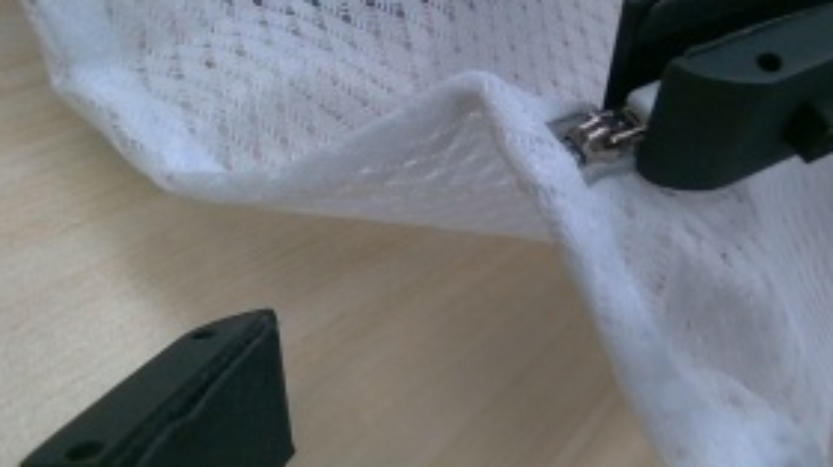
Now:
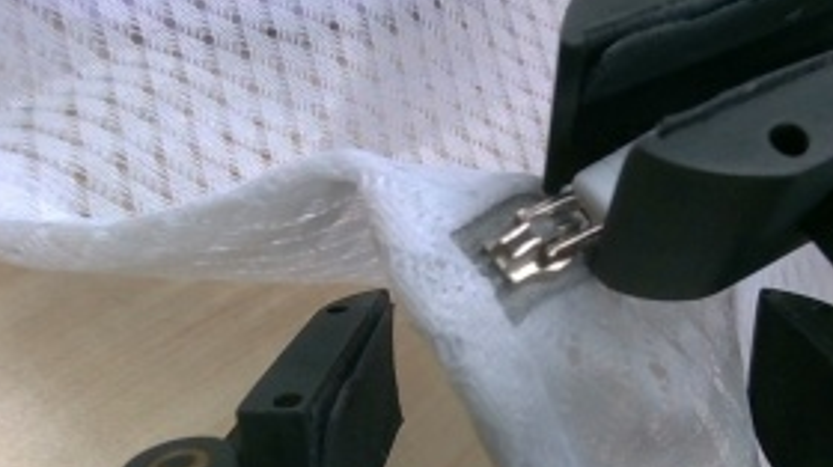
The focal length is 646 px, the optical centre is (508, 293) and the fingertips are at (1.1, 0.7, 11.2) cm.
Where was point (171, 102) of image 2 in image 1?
[287, 53]
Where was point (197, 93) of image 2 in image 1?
[309, 44]
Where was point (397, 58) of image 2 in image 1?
[473, 31]
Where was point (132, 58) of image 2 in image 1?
[254, 16]
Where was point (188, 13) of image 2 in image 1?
out of view
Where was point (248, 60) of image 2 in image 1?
[349, 24]
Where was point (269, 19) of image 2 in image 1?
out of view
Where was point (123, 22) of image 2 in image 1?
out of view
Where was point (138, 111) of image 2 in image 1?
[262, 61]
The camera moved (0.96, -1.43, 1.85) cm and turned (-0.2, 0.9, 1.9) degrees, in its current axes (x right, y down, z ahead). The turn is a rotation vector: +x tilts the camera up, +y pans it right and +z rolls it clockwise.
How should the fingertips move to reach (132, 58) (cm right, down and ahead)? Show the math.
Match in image 1: (254, 16)
Lens distortion: small
Corrected for the turn = (254, 16) rotated by (0.2, -0.9, -1.9) degrees = (233, 20)
Shift in x = 233 - 132 = 101 px
Pixels from centre = 233 - 508 = -275 px
Depth = (focal length · move right - pixels from centre · move ahead) / shift = (646 · 0.96 - (-275) · 1.85) / 101 = (620.16 - (-508.75)) / 101 = 1128.91 / 101 = 11.2 cm
Right of the camera = (x - centre x) · depth / focal length = (132 - 508) · 11.2 / 646 = -6.5 cm
Down from the camera = (y - centre y) · depth / focal length = (58 - 293) · 11.2 / 646 = -4.1 cm
From the fingertips = (right, down, depth) - fingertips = (-6.5, -4.1, 11.2) - (1.1, 0.7, 11.2) = (-7.6, -4.8, 0.0) cm
Between the fingers? no
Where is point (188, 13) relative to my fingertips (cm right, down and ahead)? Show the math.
Match in image 1: out of view, so can't triangulate
Estimated depth ≈ 12.5 cm
Right of the camera = (x - centre x) · depth / focal length = (188 - 508) · 12.5 / 646 = -6.2 cm
Down from the camera = (y - centre y) · depth / focal length = (13 - 293) · 12.5 / 646 = -5.4 cm
From the fingertips = (right, down, depth) - fingertips = (-6.2, -5.4, 12.5) - (1.1, 0.7, 11.2) = (-7.3, -6.1, 1.3) cm
Between the fingers? no
